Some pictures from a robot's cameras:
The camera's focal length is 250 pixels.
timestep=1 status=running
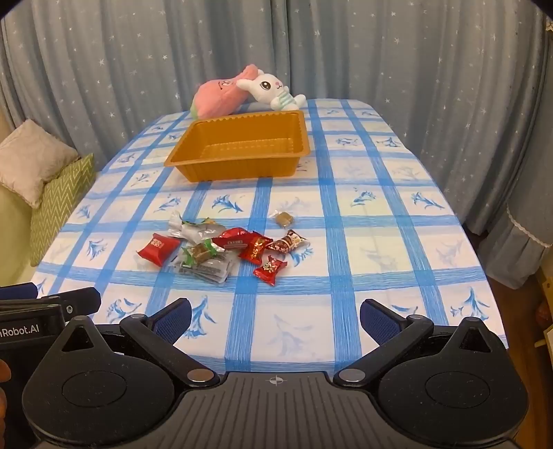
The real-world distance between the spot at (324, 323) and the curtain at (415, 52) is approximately 96.7 centimetres.
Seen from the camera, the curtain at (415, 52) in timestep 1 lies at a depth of 64.7 centimetres.
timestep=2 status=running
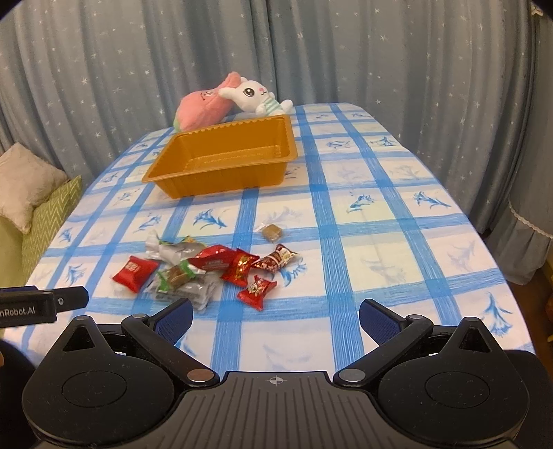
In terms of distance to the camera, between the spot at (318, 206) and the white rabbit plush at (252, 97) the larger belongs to the white rabbit plush at (252, 97).
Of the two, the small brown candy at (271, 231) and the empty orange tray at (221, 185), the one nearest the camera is the small brown candy.
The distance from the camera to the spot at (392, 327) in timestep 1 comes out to 9.4 centimetres.
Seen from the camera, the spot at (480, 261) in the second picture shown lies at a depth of 25.3 centimetres.
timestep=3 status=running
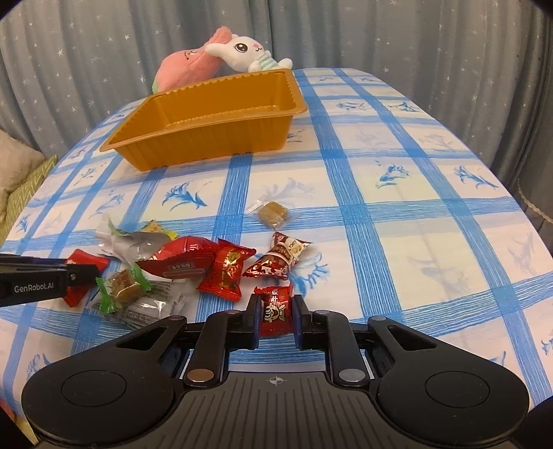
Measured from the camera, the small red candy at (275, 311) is 12.8 centimetres away.
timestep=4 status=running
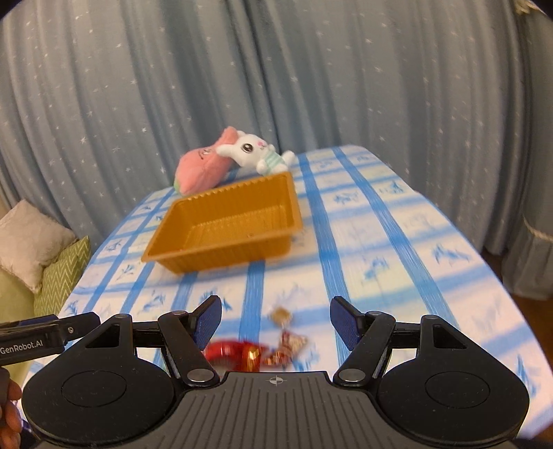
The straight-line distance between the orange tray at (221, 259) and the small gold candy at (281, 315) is 15.1 centimetres.
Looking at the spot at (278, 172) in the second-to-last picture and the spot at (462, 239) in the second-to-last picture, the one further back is the spot at (278, 172) in the second-to-last picture.
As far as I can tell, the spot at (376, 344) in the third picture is 7.6 centimetres from the camera.
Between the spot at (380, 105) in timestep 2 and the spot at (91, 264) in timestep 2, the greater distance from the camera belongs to the spot at (380, 105) in timestep 2.
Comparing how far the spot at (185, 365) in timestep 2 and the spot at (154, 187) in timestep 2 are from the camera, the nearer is the spot at (185, 365) in timestep 2.
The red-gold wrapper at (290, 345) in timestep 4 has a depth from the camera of 25.8 centimetres.
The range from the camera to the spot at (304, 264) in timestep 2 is 30.0 centimetres.
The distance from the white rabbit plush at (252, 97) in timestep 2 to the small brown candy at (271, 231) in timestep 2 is 43.6 centimetres.
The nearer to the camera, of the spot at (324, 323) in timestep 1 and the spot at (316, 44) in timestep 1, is the spot at (324, 323) in timestep 1.
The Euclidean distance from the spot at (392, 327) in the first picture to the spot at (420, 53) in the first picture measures 103.8 centimetres.
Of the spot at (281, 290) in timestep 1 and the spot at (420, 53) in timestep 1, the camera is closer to the spot at (281, 290) in timestep 1.
